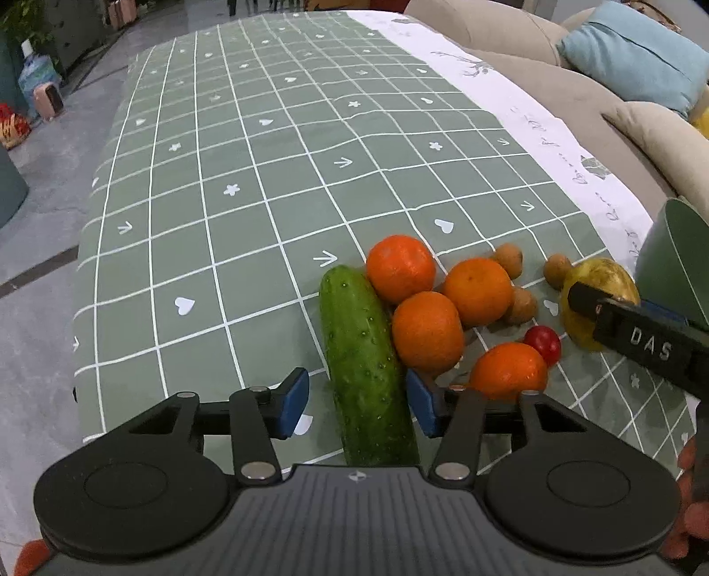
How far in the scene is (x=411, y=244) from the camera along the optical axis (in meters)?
0.191

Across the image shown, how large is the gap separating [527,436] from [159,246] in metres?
0.251

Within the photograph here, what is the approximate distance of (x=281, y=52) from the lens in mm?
401

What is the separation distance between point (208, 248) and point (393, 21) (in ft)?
2.270

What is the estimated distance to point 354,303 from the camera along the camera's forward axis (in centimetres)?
16.5

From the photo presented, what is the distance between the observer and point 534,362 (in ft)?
0.500

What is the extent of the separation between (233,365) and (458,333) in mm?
126

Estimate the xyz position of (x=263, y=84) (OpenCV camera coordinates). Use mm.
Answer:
(-116, -263, 339)

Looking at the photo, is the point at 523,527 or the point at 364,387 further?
the point at 364,387

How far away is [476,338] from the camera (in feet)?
0.662

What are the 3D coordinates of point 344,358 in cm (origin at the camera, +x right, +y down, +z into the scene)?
(-0.6, 2.9, 15.0)

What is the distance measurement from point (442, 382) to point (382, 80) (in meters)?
0.373

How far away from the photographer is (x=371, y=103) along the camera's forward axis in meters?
0.327

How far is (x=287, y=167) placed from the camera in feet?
0.863

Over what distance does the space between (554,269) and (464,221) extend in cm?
8.1

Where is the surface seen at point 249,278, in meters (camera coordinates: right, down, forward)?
(-0.070, -0.012, 0.209)

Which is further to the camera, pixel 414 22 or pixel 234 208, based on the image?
pixel 414 22

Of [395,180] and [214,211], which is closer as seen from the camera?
[214,211]

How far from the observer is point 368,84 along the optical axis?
0.353m

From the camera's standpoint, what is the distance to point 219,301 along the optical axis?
0.199 m

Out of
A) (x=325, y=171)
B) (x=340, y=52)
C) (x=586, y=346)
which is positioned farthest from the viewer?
(x=340, y=52)

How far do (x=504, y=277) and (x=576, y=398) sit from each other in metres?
0.104

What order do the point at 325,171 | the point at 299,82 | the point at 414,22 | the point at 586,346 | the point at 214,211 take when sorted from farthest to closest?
the point at 414,22 → the point at 299,82 → the point at 325,171 → the point at 214,211 → the point at 586,346
